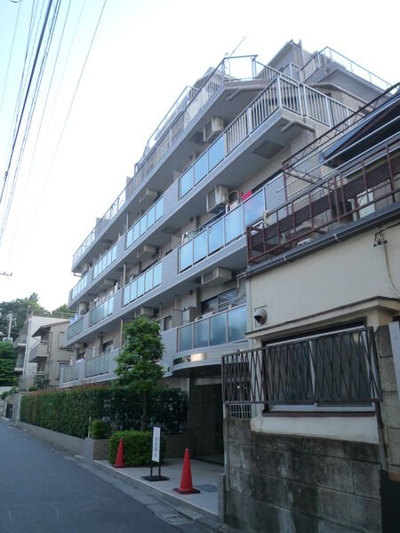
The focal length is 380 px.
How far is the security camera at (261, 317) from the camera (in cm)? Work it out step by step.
Edges: (260, 307), (260, 325)
Actual size ≈ 24.0 cm
Size in the image = 325 - 307 = 18 px
Distance = focal length * actual size / size in the image = 380 * 24.0 / 18 = 506.7 cm
